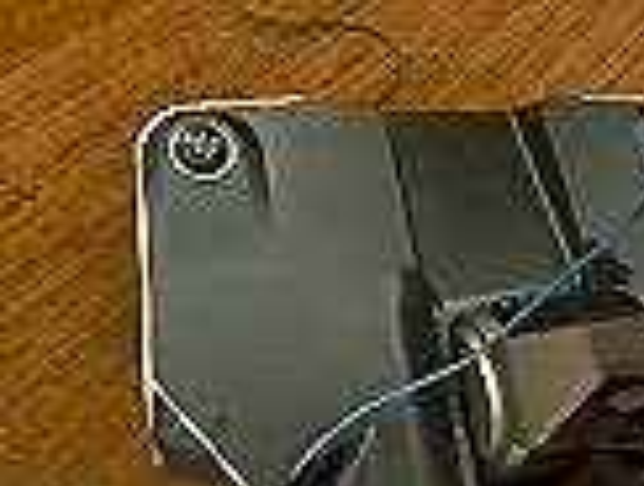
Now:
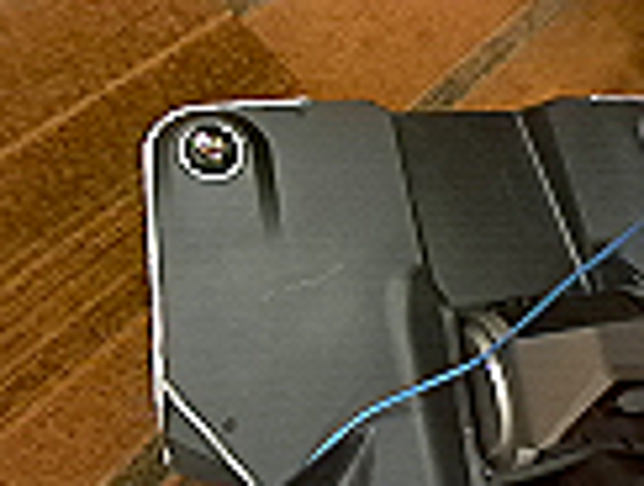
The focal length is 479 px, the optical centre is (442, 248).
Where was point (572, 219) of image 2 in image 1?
[567, 222]
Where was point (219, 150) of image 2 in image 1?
[209, 150]
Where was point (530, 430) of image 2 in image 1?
[520, 430]
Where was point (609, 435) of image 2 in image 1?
[600, 435]
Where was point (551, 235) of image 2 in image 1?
[546, 236]
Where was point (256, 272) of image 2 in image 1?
[247, 271]
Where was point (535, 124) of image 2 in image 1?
[530, 124]
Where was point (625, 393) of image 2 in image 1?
[615, 392]
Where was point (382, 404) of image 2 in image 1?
[372, 404]
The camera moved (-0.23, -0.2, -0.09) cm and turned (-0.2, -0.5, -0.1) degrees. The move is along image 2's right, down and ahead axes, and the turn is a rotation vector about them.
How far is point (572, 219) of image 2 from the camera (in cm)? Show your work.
In image 1: (567, 222)
Lens distortion: small
Corrected for the turn = (567, 222) rotated by (0.2, 0.5, 0.1) degrees = (572, 220)
Shift in y = 220 − 219 = 1 px, too small to triangulate
Depth by eye ≈ 53.0 cm
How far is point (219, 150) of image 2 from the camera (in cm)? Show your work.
In image 1: (209, 150)
Lens distortion: small
Corrected for the turn = (209, 150) rotated by (0.2, 0.5, 0.1) degrees = (214, 148)
Shift in x = 214 − 219 = -5 px, too small to triangulate
Depth by eye ≈ 41.1 cm
